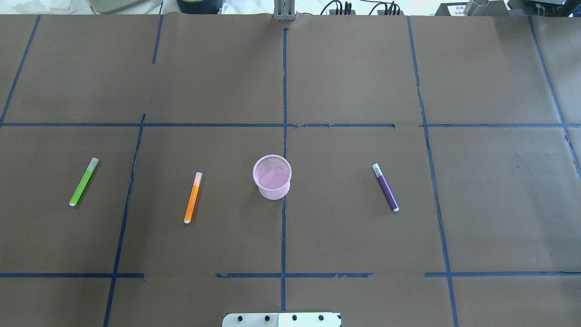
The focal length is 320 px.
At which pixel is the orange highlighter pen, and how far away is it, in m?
(190, 206), 0.805 m
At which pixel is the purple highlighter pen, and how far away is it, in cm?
(385, 187), 82.6 cm
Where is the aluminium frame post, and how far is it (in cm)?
(284, 10), 99.6 cm
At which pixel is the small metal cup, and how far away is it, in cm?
(474, 7), 107.5 cm
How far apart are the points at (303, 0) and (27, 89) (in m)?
0.952
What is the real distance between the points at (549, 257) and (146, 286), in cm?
97.7
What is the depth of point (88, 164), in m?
0.847
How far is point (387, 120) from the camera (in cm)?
90.4
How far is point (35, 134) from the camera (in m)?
0.882
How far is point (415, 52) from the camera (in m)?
0.987
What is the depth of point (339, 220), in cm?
80.4
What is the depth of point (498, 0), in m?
1.123
